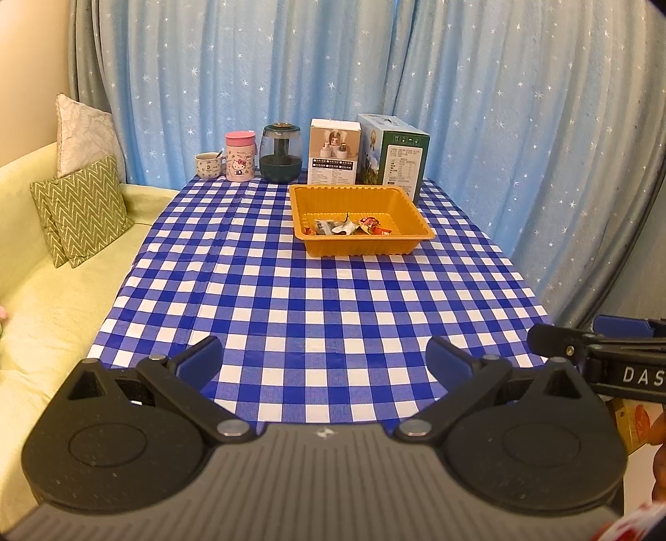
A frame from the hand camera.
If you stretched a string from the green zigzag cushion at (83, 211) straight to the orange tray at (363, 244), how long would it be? 114.2 cm.
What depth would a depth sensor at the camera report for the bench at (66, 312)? 77.8 cm.
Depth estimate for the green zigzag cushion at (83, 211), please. 97.5 cm.
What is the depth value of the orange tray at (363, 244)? 58.6 cm.
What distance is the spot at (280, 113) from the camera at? 103.9 cm.
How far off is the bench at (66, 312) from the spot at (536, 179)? 179.8 cm.
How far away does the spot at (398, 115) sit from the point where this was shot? 96.3 cm.
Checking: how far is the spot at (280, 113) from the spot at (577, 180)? 117.2 cm.
